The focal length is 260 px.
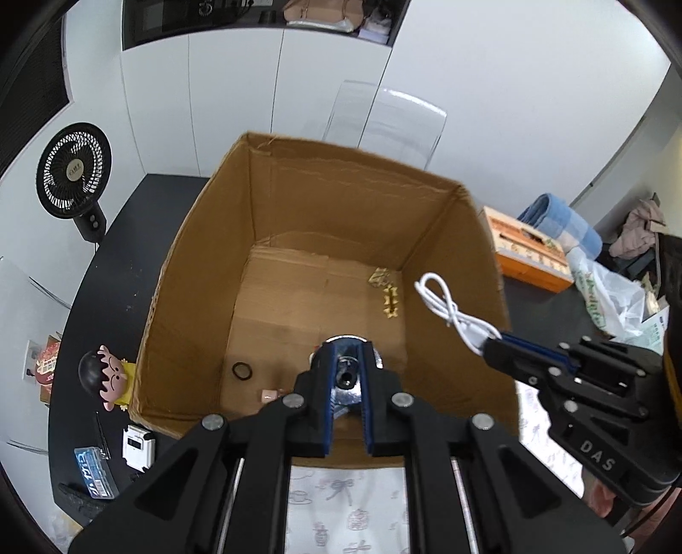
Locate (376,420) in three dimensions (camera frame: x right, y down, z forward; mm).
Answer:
(9, 43, 73)

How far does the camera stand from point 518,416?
15.2 cm

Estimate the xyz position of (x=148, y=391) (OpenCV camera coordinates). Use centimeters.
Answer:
(-12.9, 7.1, 12.3)

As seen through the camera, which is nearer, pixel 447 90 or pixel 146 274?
pixel 146 274

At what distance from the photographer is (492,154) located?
108.0cm

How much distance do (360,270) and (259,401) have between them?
26.0cm

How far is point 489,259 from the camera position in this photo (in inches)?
9.05

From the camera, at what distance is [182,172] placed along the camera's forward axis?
1.207 m

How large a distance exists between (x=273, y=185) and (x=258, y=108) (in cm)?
94.6

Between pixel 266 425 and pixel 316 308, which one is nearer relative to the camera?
pixel 266 425

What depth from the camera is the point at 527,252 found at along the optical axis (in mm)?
514

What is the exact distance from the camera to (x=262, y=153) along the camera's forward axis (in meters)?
0.271

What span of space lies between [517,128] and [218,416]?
1455mm

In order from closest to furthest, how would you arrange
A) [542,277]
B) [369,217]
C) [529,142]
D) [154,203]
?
[369,217] → [154,203] → [542,277] → [529,142]

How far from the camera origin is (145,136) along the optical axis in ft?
3.094

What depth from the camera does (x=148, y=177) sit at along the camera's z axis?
45.8 centimetres

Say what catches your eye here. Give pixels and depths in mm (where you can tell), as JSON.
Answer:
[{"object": "open cardboard box", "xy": [426, 213], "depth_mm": 342}, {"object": "plastic bag", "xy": [610, 294]}, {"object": "coiled white USB cable", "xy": [452, 309]}, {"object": "patterned cloth", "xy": [345, 507]}, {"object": "black ring", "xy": [241, 370]}, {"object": "blue packet", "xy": [95, 471]}]

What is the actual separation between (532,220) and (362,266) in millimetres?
717
